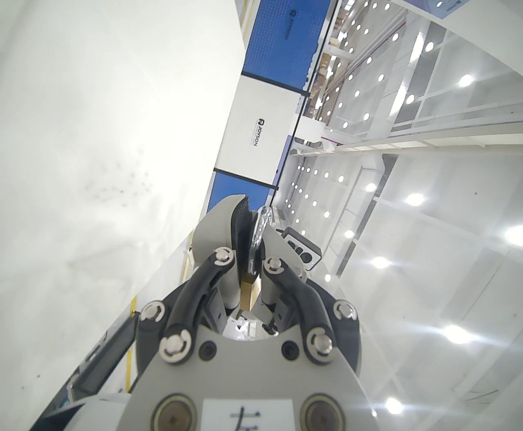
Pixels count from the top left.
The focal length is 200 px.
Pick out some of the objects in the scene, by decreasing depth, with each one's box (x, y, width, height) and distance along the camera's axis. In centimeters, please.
white partition panel: [289, 114, 37, 28], 881.2 cm
blue partition panel: [207, 172, 63, 40], 296.2 cm
white partition panel: [216, 76, 84, 108], 259.9 cm
blue partition panel: [243, 0, 87, 89], 230.8 cm
white partition panel: [0, 0, 244, 431], 17.3 cm

